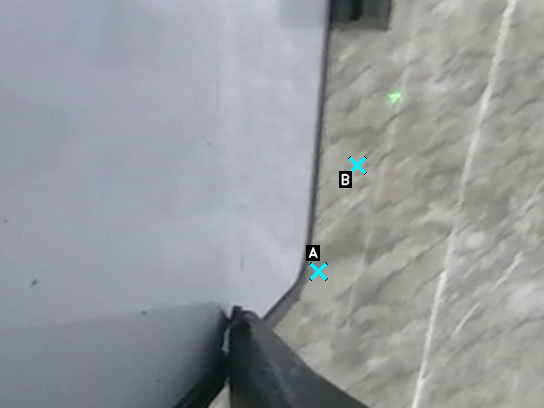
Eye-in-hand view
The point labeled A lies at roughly 271 millimetres from the camera.
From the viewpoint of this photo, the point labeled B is 274 millimetres away.
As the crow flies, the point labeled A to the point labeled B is 40 millimetres.
